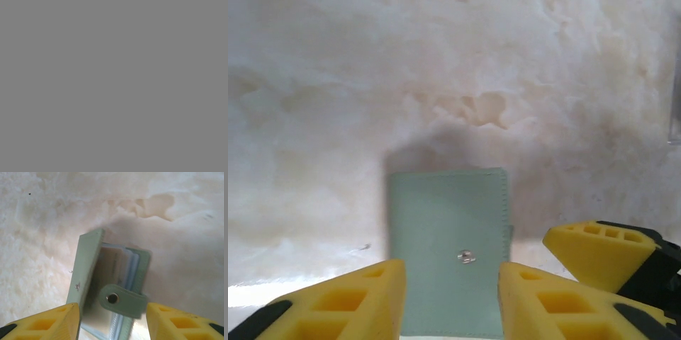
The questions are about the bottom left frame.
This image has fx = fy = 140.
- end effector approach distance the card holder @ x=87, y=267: 3.1 centimetres.
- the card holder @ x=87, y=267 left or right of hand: Left.
